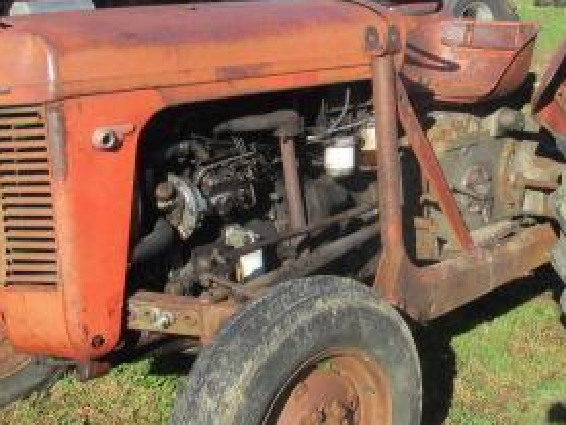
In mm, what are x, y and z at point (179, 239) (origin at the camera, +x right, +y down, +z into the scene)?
(-276, 72, 2993)

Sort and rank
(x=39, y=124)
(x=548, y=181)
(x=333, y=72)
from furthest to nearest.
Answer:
(x=548, y=181), (x=333, y=72), (x=39, y=124)

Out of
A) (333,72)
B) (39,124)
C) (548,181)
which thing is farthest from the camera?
(548,181)

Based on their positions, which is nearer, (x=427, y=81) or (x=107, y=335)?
(x=107, y=335)

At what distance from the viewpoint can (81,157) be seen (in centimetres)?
264

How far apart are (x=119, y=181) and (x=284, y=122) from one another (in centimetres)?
56

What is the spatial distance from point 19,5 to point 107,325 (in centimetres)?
389

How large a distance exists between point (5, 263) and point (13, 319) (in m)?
0.15

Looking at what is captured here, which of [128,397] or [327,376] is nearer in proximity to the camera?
[327,376]

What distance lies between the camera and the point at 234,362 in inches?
97.1

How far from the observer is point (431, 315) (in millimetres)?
3286

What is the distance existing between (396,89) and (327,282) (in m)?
0.73

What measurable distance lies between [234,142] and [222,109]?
10 cm

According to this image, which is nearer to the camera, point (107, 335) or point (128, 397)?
point (107, 335)

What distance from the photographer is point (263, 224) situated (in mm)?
3170

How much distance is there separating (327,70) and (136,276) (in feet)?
2.54

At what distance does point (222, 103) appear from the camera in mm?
3015

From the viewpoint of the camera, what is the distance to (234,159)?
9.97ft

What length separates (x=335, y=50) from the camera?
3.10 metres

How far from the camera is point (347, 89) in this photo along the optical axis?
330cm

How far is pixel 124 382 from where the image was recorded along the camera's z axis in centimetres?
384

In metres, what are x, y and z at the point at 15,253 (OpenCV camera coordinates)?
(-0.65, 0.10, 2.76)

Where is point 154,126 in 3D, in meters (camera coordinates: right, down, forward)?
(-0.33, -0.22, 2.88)
